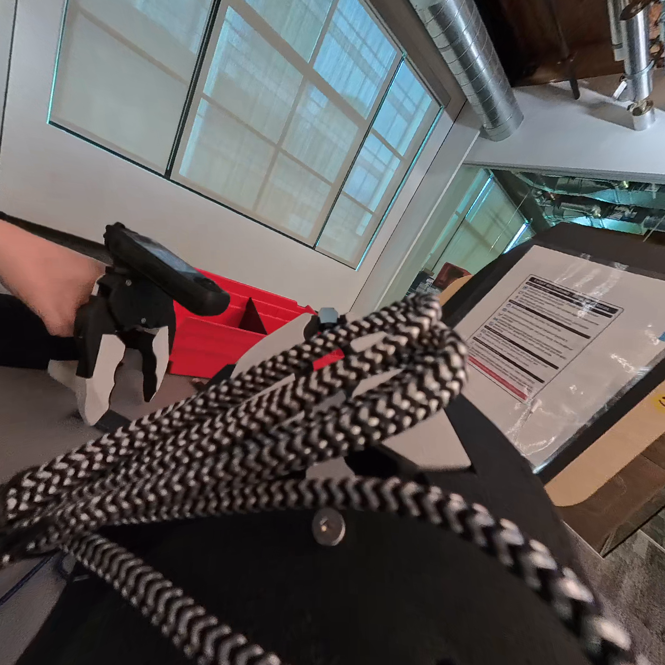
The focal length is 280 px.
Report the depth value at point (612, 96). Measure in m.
Approx. 2.27 m.
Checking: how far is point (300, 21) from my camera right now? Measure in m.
Approx. 2.26 m.
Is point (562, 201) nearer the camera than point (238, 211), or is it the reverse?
Point (238, 211).
